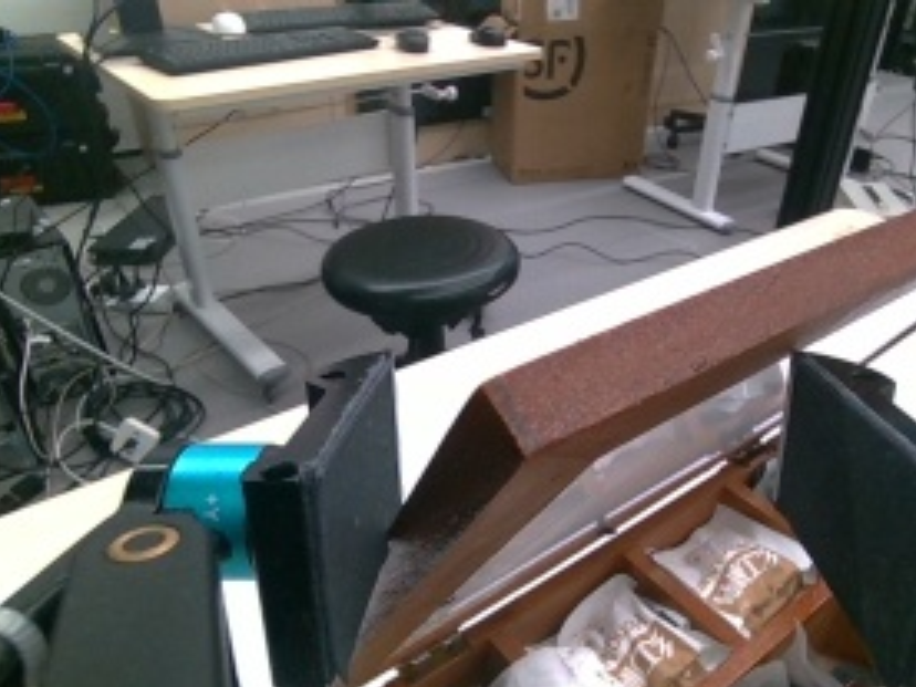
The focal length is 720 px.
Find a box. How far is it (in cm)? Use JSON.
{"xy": [569, 117], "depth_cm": 262.4}
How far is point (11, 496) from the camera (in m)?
1.279
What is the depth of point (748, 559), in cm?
28.4
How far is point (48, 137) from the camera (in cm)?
224.1
